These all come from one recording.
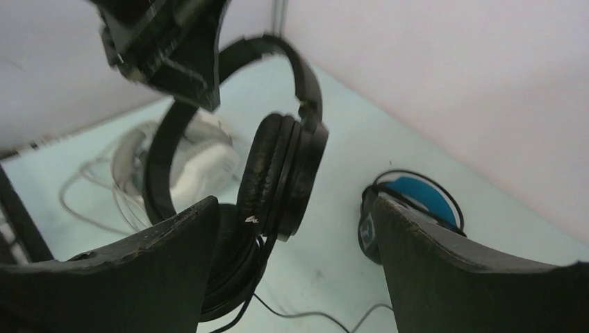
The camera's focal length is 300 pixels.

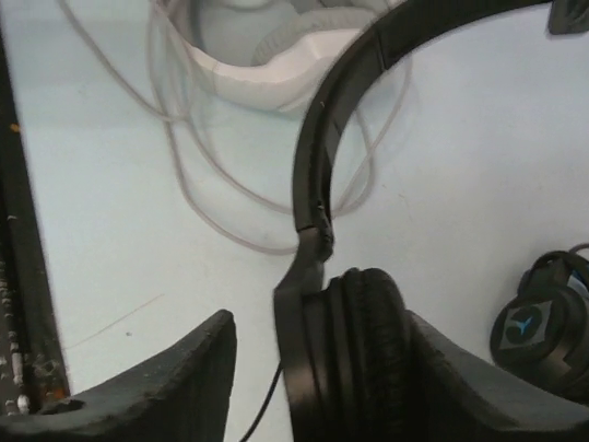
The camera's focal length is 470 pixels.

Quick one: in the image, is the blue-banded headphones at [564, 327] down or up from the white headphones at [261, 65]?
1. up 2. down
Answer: 2
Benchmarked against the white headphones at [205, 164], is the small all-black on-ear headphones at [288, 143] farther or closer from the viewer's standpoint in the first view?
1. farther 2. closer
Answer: 2
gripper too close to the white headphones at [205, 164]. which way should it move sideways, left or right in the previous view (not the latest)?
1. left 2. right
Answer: 2
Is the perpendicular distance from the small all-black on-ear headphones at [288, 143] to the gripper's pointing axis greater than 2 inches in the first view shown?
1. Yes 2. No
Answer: 2
